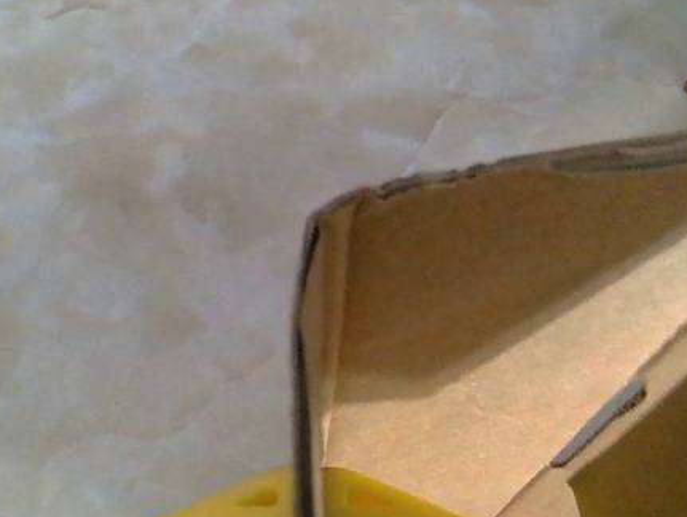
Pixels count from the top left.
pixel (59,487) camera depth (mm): 194
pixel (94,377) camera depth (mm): 211
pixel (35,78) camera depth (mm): 269
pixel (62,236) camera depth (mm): 234
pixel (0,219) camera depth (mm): 236
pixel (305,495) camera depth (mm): 77
